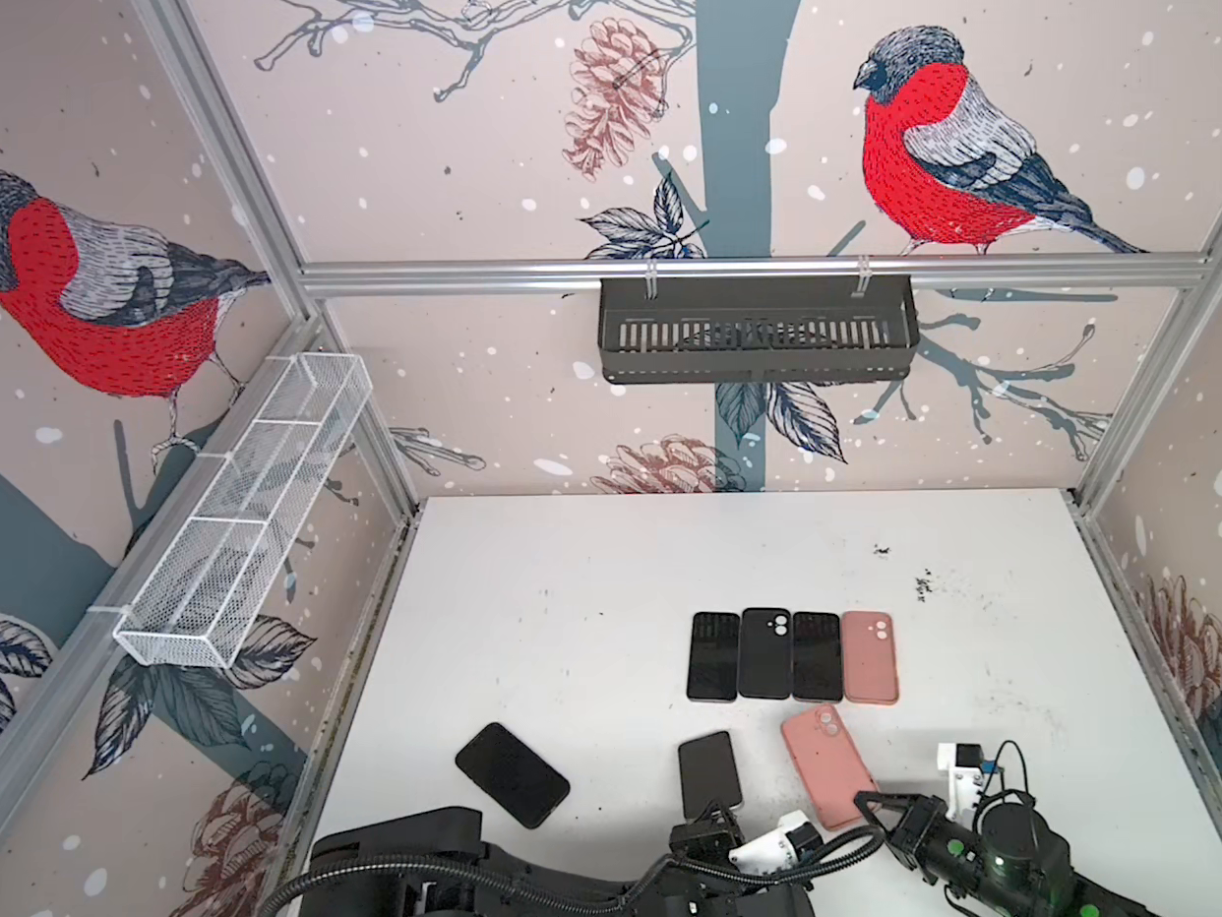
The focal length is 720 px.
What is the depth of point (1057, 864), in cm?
61.0
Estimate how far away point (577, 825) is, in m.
0.891
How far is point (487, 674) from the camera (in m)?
1.023
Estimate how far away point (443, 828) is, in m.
0.462
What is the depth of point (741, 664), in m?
1.027
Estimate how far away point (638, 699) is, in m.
1.000
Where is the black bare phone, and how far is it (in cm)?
(816, 636), 106.4 cm
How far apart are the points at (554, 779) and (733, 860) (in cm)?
30.1
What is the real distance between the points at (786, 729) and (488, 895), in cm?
49.7
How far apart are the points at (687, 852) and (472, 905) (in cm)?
31.0
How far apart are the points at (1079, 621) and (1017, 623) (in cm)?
9.2
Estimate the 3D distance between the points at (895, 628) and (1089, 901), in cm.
48.1
